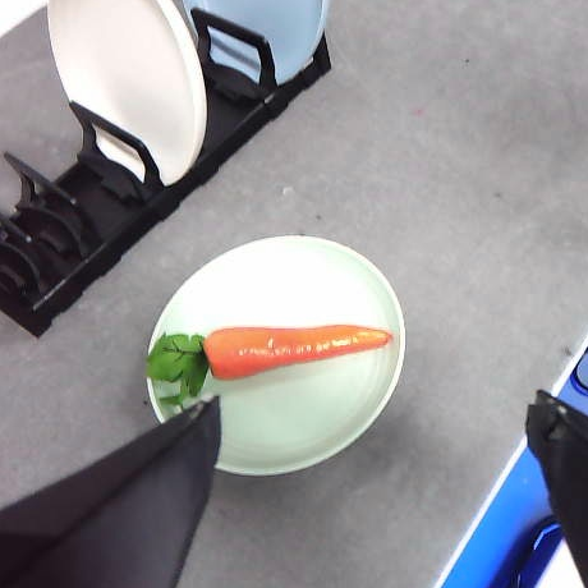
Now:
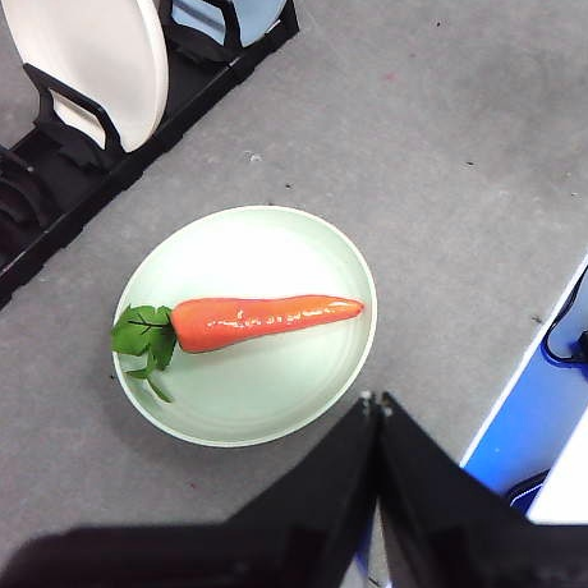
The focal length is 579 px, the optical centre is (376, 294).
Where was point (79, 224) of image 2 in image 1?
[118, 254]
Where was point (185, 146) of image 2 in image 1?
[221, 179]
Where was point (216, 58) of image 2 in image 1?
[252, 95]
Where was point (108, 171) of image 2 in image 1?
[146, 203]
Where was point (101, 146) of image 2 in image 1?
[141, 179]
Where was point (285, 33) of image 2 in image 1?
[318, 71]
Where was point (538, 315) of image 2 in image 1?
[568, 346]
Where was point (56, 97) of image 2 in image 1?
[99, 133]
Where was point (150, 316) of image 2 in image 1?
[184, 343]
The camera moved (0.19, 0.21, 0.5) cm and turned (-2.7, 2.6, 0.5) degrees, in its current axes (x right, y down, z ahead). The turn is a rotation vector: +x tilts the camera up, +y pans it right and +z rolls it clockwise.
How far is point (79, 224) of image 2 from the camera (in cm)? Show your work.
Match in image 1: (118, 254)
Lens distortion: small
Without the rotation = (118, 254) rotated by (2.7, -2.6, -0.5) degrees = (84, 228)
Shift in x = 84 - 79 = 5 px, too small to triangulate
Estimated depth ≈ 50.6 cm
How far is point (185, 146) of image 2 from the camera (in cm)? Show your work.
Match in image 1: (221, 179)
Lens distortion: small
Without the rotation = (221, 179) rotated by (2.7, -2.6, -0.5) degrees = (190, 150)
Shift in x = 190 - 185 = 5 px, too small to triangulate
Estimated depth ≈ 55.0 cm
